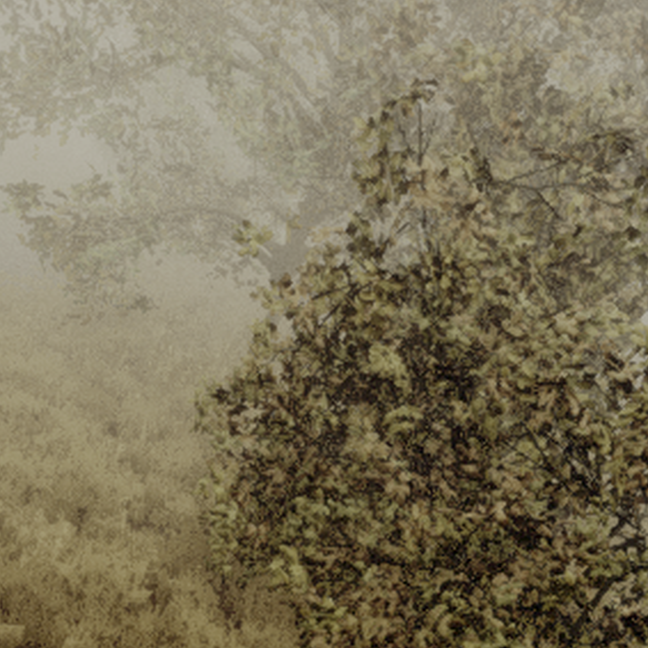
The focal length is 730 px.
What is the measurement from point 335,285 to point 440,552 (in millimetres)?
1777

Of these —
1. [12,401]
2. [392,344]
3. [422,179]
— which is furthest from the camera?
[12,401]

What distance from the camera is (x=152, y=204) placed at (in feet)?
40.1

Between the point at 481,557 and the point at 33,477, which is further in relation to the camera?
the point at 33,477

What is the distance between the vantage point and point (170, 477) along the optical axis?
7987 millimetres

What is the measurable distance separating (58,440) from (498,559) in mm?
5506

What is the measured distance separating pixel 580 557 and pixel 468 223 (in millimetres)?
1739

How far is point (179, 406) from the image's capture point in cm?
1013

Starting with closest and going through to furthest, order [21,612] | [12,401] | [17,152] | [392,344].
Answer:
[392,344] → [21,612] → [12,401] → [17,152]

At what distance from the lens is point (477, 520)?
11.4ft

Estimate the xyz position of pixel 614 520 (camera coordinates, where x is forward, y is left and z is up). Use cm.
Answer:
(1135, -478, -326)

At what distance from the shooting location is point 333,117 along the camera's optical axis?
999 centimetres

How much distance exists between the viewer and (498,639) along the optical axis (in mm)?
3505

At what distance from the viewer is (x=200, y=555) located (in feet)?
19.9

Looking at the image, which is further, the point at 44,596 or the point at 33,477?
the point at 33,477

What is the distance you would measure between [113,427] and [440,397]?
6.19 meters

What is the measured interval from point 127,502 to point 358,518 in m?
3.92

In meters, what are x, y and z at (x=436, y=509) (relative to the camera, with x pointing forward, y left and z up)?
(3.86, -0.62, -1.03)

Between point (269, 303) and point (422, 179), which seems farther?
point (269, 303)

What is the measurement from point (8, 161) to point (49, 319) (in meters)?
22.8

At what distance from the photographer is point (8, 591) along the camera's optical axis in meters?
5.51

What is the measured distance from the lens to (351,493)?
464 centimetres

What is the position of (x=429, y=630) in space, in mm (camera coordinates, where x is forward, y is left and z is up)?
(3987, -613, -1794)
